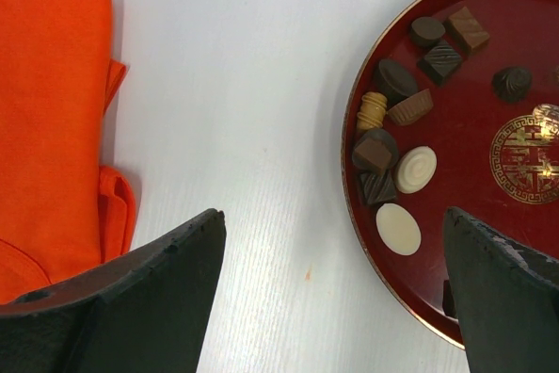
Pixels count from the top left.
If the chocolate near [440, 62] were removed, would the number of items to the left of the gripper, from the camera's view, go down?
(a) no
(b) yes
Answer:
(a) no
If this photo were flipped top-to-bottom, on which side of centre would the chocolate near [440, 62] be: left or right?
(a) right
(b) left
Answer:
(a) right
